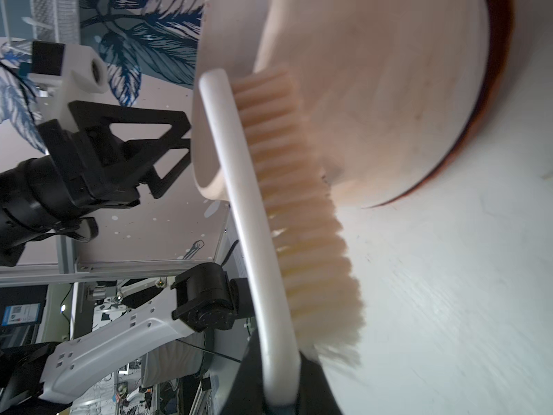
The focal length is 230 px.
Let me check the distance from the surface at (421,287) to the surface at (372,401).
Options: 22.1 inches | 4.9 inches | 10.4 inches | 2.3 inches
4.9 inches
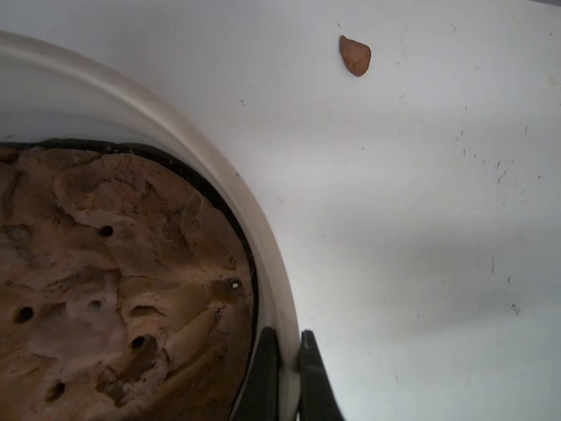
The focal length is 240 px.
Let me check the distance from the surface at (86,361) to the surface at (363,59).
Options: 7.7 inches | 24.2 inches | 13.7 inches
13.7 inches
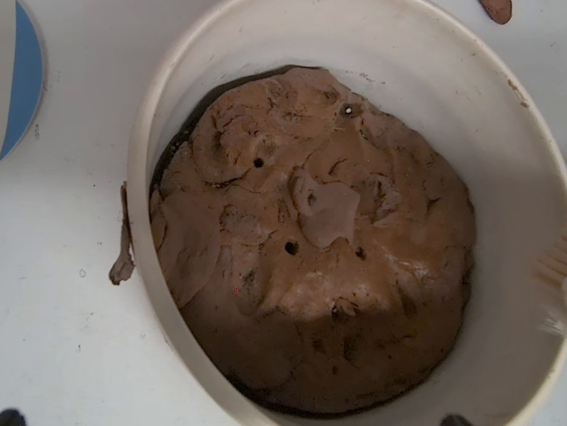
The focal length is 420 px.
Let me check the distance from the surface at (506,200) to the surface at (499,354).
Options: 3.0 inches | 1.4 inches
3.0 inches
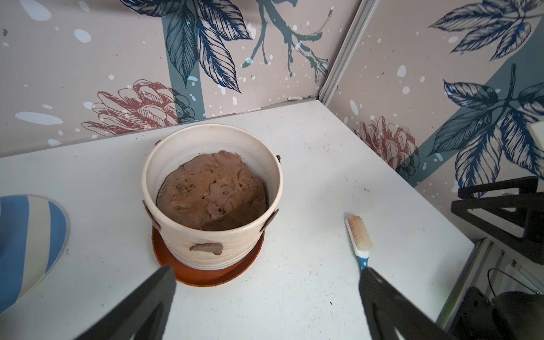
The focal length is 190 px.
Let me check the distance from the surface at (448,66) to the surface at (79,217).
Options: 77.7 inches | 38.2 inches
38.2 inches
